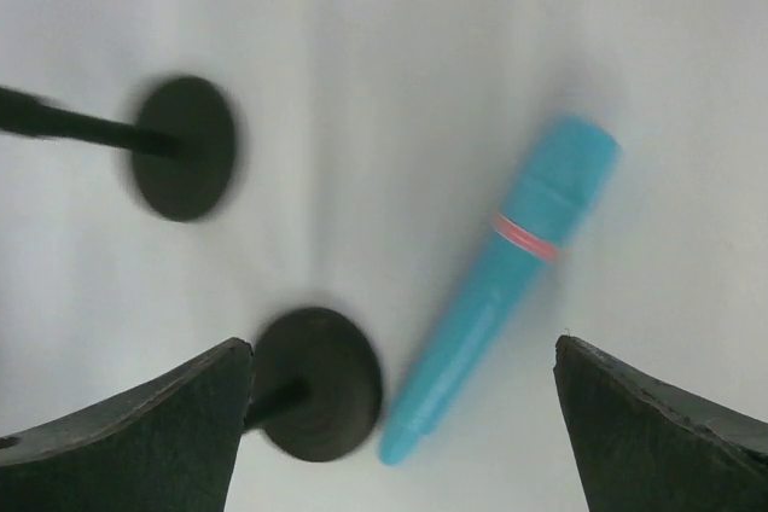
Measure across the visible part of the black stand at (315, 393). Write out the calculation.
Real size ≈ 11.1 cm
Opposite edges: (305, 461), (328, 309)
Size in pixels = √((328 - 305)² + (461 - 309)²) = 154 px
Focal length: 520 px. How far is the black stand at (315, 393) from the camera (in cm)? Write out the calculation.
Distance from the camera = focal length · real size / size in pixels = 520 · 11.1 / 154 = 37.5 cm
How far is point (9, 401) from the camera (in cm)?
50.5
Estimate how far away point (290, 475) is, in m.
0.39
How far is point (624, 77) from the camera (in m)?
0.29
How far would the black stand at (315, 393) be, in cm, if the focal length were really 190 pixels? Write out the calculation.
Distance from the camera = focal length · real size / size in pixels = 190 · 11.1 / 154 = 13.7 cm
